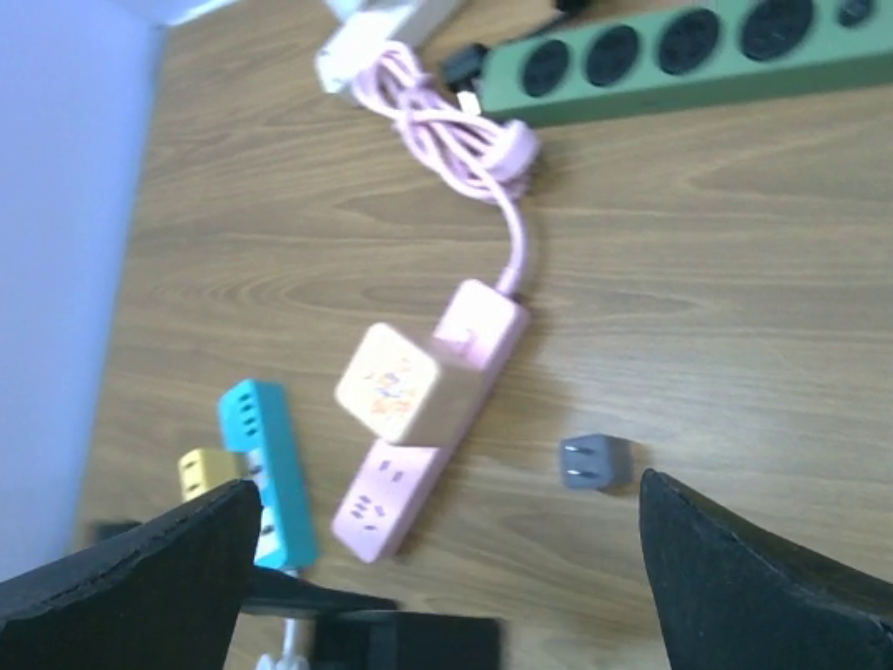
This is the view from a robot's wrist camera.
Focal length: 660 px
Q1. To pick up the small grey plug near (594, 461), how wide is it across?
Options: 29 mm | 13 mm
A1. 29 mm

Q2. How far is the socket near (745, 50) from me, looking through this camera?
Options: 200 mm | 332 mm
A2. 332 mm

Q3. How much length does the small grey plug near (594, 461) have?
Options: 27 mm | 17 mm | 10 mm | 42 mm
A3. 42 mm

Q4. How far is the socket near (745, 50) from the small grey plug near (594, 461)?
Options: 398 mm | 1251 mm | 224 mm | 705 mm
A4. 224 mm

